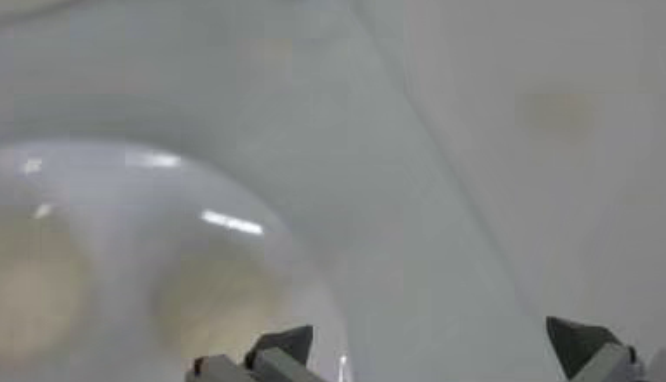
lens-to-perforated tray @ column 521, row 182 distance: Not in frame
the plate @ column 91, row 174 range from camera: 0.387m
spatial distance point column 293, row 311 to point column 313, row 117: 0.187m
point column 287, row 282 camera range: 0.430m
